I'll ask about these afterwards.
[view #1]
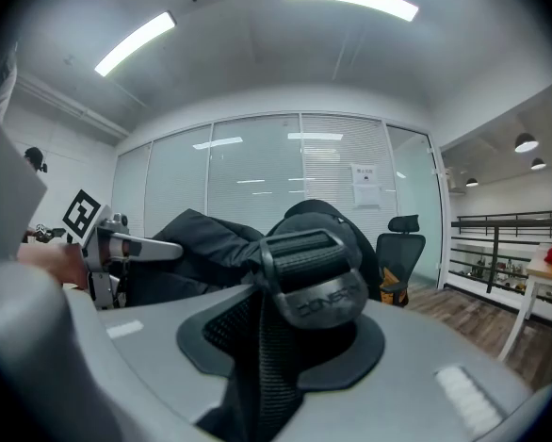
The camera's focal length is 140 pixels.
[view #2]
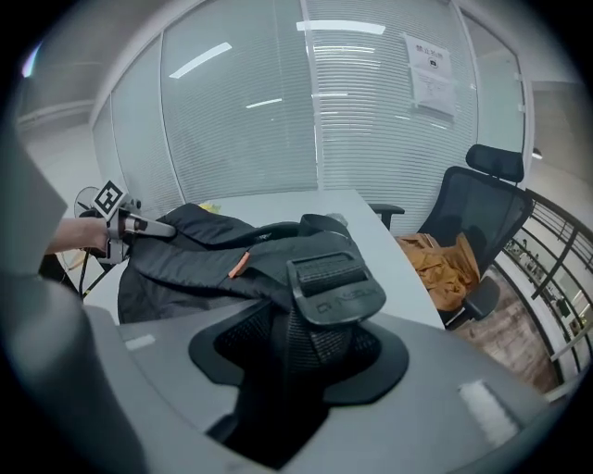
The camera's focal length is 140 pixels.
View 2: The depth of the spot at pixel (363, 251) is 30 centimeters.
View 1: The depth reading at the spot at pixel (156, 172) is 160 centimeters.
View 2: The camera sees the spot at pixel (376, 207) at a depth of 65 centimeters.
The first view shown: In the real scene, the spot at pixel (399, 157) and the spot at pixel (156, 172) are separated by 324 centimeters, point to point.
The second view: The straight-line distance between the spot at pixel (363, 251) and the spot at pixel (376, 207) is 46 centimeters.
